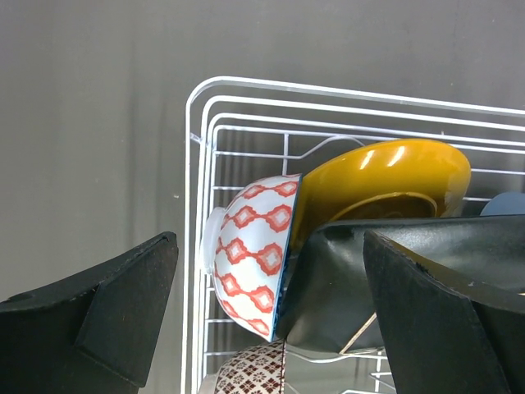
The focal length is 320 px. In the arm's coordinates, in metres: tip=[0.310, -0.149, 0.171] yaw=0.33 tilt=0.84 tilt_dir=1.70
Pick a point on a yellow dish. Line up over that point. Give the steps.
Yellow dish: pixel (385, 176)
Going straight down, the gripper lands at: (258, 229)
Error right in the picture ~ 0.084 m
Error up in the picture ~ 0.029 m
Picture right, in the arm's axes = (cos(yaw), sin(yaw)) = (cos(0.33), sin(0.33)) = (0.946, 0.324)
Picture up, in the arm's axes = (-sin(yaw), cos(yaw)) = (-0.324, 0.946)
Move = error right * picture right + error up * picture up = 0.084 * (0.946, 0.324) + 0.029 * (-0.324, 0.946) = (0.070, 0.055) m
Goal = tip + move = (0.310, -0.149) + (0.070, 0.055) = (0.380, -0.094) m
Distance to move = sqrt(0.070**2 + 0.055**2) = 0.089 m
Lined up before moving (within 0.02 m)? 0.089 >= 0.02, so no
